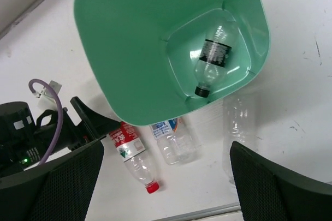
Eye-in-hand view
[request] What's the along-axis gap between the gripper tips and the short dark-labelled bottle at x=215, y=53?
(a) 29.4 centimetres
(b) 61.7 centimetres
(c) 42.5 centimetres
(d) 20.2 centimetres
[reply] a
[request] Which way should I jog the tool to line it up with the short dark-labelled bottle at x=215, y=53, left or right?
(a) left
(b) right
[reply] b
